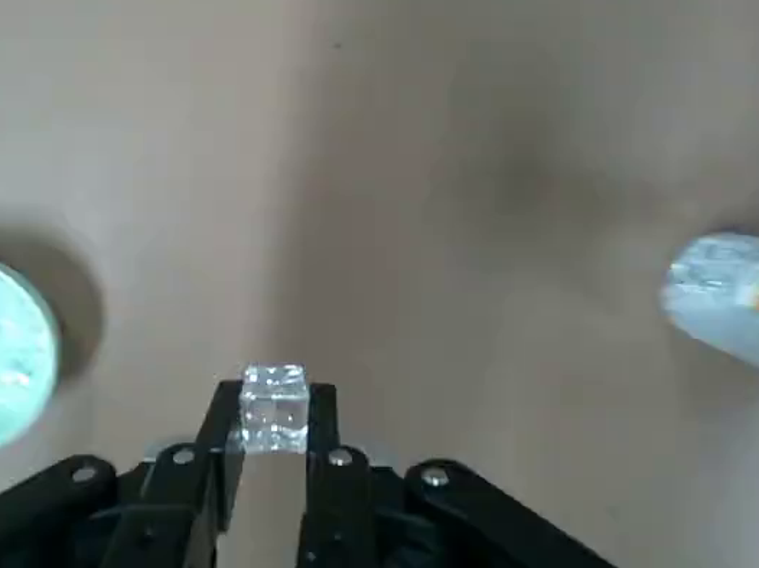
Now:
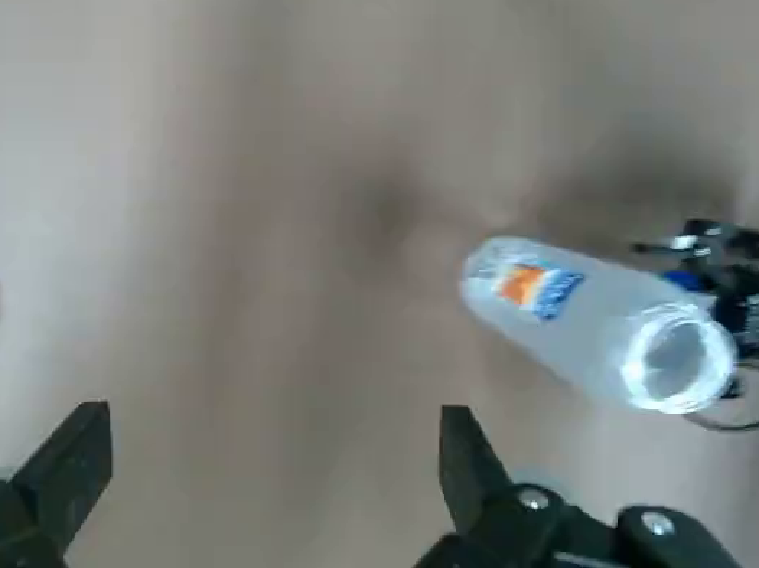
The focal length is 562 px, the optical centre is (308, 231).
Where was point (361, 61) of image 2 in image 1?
[555, 16]
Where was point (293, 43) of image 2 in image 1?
out of view
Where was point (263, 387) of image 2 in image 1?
[419, 412]
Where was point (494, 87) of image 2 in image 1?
[713, 49]
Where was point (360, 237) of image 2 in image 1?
[542, 233]
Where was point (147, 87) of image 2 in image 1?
[294, 46]
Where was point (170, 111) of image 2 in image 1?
[322, 77]
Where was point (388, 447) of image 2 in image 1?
[562, 483]
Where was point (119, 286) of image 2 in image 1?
[253, 292]
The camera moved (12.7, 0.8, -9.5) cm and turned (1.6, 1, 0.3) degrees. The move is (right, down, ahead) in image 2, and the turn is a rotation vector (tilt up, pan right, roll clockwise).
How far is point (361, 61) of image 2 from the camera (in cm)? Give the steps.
Match in image 1: (555, 16)
Lens distortion: small
Corrected for the turn = (555, 16) rotated by (-1.6, -1, -0.3) degrees = (540, 34)
Parallax in x = 540 - 361 = 179 px
Pixels from centre = 540 - 308 = 232 px
Depth = (focal length · move right - pixels from centre · move ahead) / parallax = (562 · 12.7 - 232 · (-9.5)) / 179 = (7137.4 - (-2204)) / 179 = 9341.4 / 179 = 52.2 cm
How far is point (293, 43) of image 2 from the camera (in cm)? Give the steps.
Match in image 1: out of view, so can't triangulate
Depth by eye ≈ 51.1 cm
